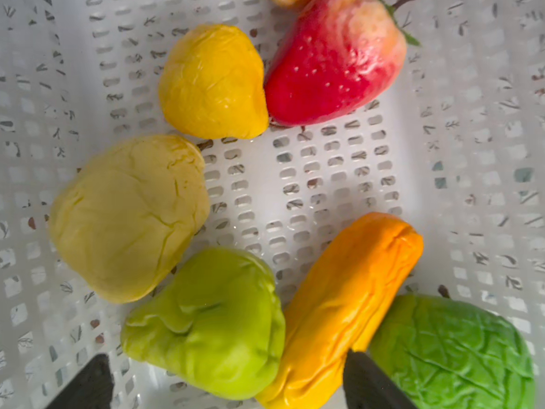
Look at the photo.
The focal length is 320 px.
the strawberry at (341, 53) ahead of fingertips along the tool axis	4.1 in
tool-frame planar gripper move to the strawberry at (341, 53)	right 2.3 in; up 2.9 in
